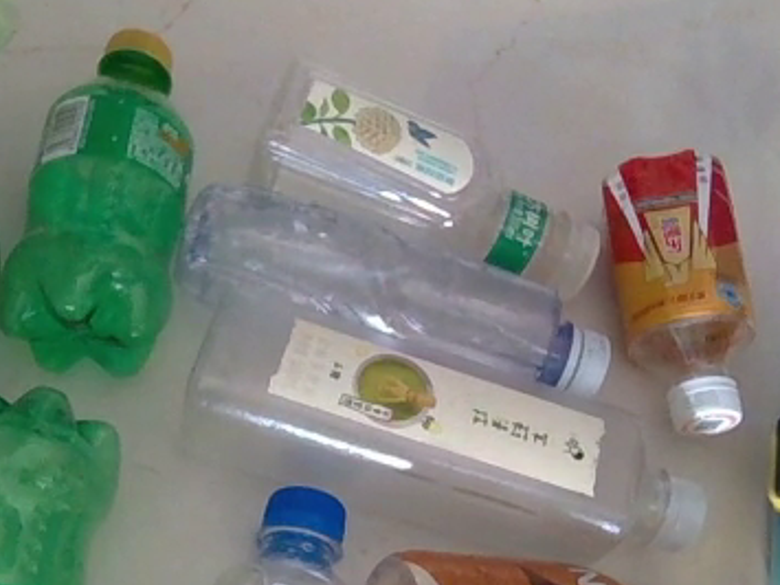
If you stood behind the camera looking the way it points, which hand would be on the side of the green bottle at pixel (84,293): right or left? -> left
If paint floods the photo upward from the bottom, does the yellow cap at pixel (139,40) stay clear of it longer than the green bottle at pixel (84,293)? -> yes
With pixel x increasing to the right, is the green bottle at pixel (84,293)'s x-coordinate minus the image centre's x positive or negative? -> negative
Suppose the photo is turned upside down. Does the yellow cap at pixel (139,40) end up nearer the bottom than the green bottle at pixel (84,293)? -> yes
